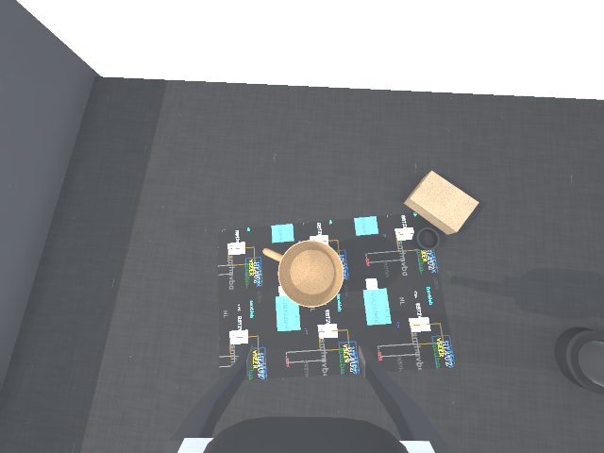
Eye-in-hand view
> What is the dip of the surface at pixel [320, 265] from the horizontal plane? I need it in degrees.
0
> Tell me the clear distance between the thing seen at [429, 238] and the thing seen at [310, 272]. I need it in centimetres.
14.6
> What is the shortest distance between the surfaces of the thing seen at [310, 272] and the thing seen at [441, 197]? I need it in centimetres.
16.9
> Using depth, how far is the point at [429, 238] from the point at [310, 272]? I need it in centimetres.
22.0
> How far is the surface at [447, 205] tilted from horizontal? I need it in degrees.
0
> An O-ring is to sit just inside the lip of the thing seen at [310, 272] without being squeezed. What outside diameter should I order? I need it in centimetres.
8.5
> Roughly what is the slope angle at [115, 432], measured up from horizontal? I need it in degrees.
0
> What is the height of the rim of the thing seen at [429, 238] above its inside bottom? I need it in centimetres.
1.5
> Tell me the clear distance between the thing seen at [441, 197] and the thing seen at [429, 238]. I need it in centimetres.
1.6
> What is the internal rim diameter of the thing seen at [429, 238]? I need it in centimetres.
3.2
